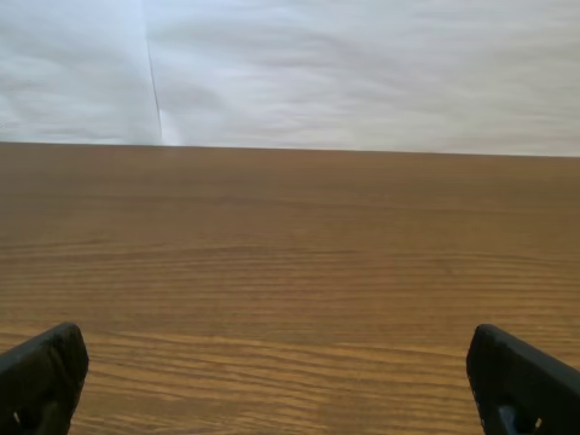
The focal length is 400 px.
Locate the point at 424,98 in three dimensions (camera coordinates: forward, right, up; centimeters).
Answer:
(57.4, 19.2, 17.1)

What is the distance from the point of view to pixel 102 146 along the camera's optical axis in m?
0.63

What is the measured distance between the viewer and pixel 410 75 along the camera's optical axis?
1.826ft

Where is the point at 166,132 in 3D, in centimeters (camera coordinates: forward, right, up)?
(62.2, -19.7, 13.5)

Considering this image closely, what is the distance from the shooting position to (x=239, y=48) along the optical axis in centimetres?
54.8

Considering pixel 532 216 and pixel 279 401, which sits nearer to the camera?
pixel 279 401

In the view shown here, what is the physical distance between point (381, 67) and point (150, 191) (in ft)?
1.17

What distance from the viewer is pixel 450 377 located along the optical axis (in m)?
0.28

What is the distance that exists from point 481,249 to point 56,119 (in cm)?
63.8

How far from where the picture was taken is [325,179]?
54.2cm

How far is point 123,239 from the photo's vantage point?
42.0 cm

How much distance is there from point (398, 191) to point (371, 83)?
0.17m

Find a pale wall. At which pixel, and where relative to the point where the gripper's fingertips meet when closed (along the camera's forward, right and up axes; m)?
(375,65), offset (0.452, 0.120, 0.241)

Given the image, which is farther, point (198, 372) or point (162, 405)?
point (198, 372)

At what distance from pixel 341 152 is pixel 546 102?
0.29 metres

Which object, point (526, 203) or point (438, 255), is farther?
point (526, 203)

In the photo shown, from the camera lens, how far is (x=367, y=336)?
31.5cm

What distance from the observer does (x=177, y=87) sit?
1.911 feet
